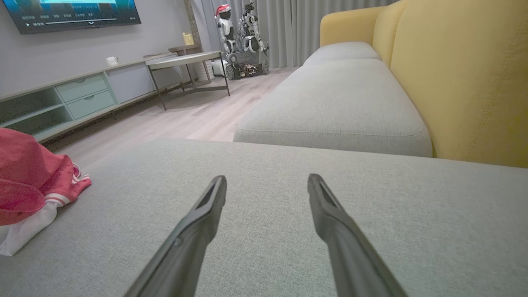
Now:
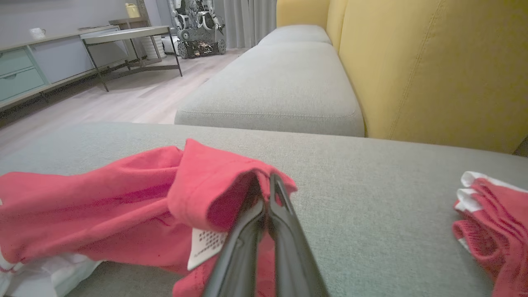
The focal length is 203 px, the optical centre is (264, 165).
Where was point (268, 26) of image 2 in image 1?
[310, 45]
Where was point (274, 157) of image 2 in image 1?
[350, 177]
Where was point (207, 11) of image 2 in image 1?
[253, 36]
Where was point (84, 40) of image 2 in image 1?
[149, 66]
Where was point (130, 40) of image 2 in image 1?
[186, 65]
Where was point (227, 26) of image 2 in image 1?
[271, 48]
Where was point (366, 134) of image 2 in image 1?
[435, 154]
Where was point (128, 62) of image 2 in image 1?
[182, 84]
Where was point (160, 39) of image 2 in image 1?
[210, 63]
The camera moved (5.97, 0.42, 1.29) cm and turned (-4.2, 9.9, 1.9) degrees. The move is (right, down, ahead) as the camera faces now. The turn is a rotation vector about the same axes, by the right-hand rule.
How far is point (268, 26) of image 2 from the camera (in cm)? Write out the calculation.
In image 1: (310, 45)
Lens distortion: small
With the camera's turn undone = (310, 45) rotated by (4.2, -9.9, -1.9) degrees = (271, 26)
Parallax in x = 271 - 268 = 3 px, too small to triangulate
Estimated depth ≈ 318.0 cm
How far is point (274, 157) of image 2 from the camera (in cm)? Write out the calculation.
In image 1: (350, 177)
Lens distortion: small
With the camera's turn undone = (350, 177) rotated by (4.2, -9.9, -1.9) degrees = (311, 160)
Parallax in x = 311 - 274 = 37 px
Pixels from centre = 311 - 264 = 47 px
Depth = (focal length * move right - pixels from centre * move ahead) / parallax = (203 * 5.97 - 47 * 1.29) / 37 = (1211.91 - 60.63) / 37 = 1151.28 / 37 = 31.1 cm
